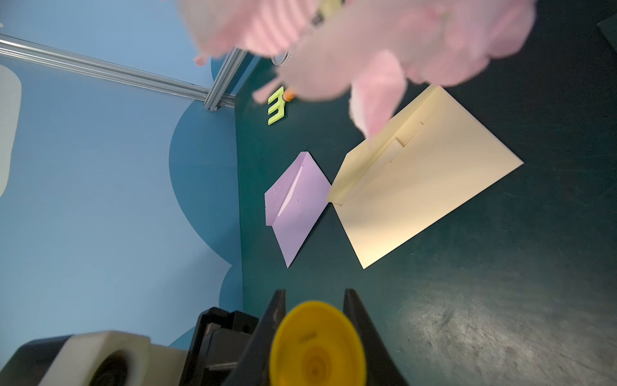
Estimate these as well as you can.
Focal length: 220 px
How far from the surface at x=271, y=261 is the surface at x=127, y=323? 0.386m
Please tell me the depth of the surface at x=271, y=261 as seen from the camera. 0.534m
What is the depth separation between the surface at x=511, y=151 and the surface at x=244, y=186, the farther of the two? 0.489m
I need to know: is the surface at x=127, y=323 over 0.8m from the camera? No
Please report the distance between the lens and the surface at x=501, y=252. 0.201m
